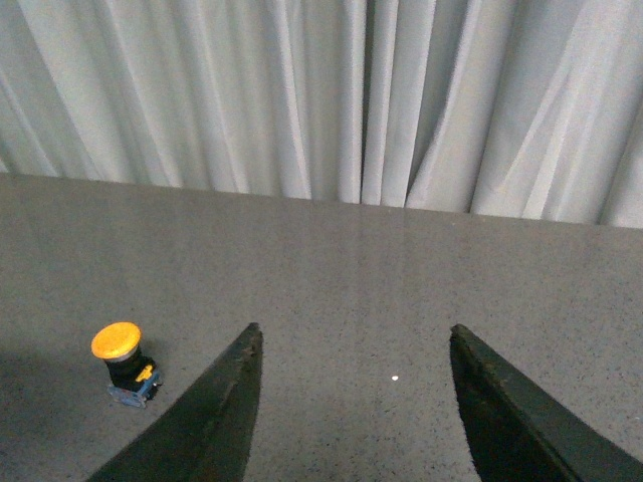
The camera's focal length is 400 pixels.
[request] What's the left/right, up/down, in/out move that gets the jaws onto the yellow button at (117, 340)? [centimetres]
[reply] About 17 cm left, 16 cm down and 16 cm forward.
